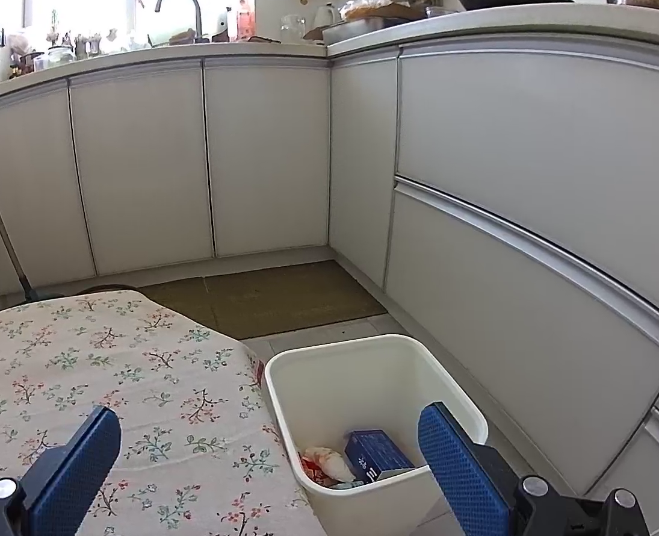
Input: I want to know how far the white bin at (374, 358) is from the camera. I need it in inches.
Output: 20.7in
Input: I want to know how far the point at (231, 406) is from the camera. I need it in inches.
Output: 15.1in
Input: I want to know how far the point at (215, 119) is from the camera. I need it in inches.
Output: 40.7in
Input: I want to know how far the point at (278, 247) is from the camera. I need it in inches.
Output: 51.1in
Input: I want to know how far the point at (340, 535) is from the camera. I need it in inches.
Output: 13.8in
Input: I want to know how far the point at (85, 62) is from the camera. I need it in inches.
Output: 30.8in
